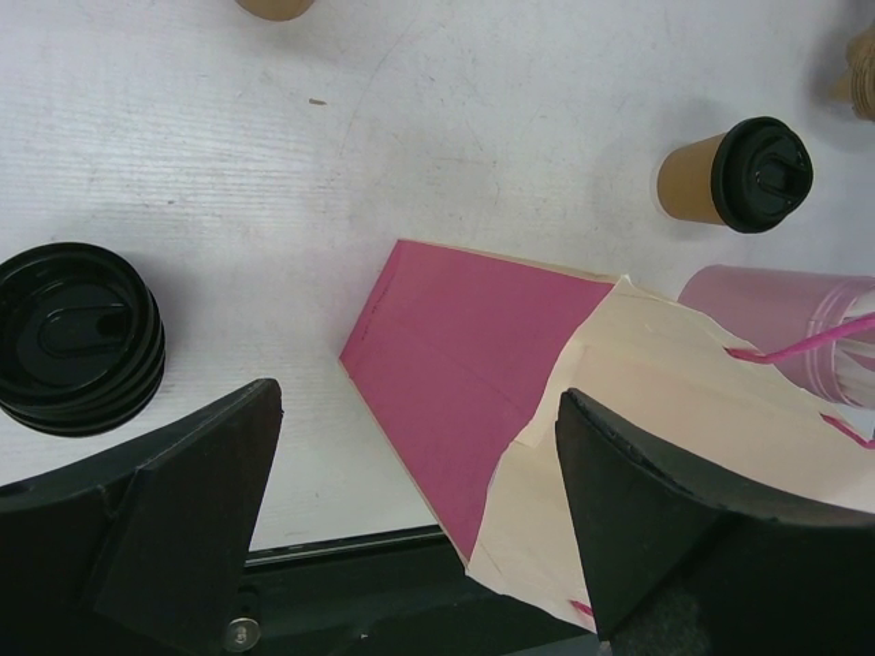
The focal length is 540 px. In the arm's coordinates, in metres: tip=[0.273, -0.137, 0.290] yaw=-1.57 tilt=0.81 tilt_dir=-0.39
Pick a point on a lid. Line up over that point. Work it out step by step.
Lid: at (79, 320)
Where the gripper would land: (296, 302)
Error right in the picture ≈ -0.125 m
Error up in the picture ≈ 0.001 m
Picture right, in the arm's axes = (cos(yaw), sin(yaw)) = (cos(-1.57), sin(-1.57)) = (0.001, -1.000)
Picture up, in the arm's axes = (-sin(yaw), cos(yaw)) = (1.000, 0.001)
Move = error right × picture right + error up × picture up = -0.125 × (0.001, -1.000) + 0.001 × (1.000, 0.001) = (0.001, 0.125) m
New position = tip + move = (0.273, -0.137) + (0.001, 0.125) = (0.274, -0.012) m
Distance to move = √(0.001² + 0.125²) = 0.125 m
Lined up to begin with (within 0.02 m)? 0.125 ≥ 0.02, so no
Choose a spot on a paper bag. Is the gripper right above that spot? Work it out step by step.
Paper bag: at (466, 349)
Where the gripper would land: (296, 302)
Error right in the picture ≈ 0.047 m
Error up in the picture ≈ -0.002 m
Picture right, in the arm's axes = (cos(yaw), sin(yaw)) = (cos(-1.57), sin(-1.57)) = (0.001, -1.000)
Picture up, in the arm's axes = (-sin(yaw), cos(yaw)) = (1.000, 0.001)
Move = error right × picture right + error up × picture up = 0.047 × (0.001, -1.000) + (-0.002) × (1.000, 0.001) = (-0.002, -0.047) m
New position = tip + move = (0.273, -0.137) + (-0.002, -0.047) = (0.271, -0.184) m
Distance to move = √((-0.002)² + (-0.047)²) = 0.047 m
Lined up (within 0.02 m)? 0.047 ≥ 0.02, so no
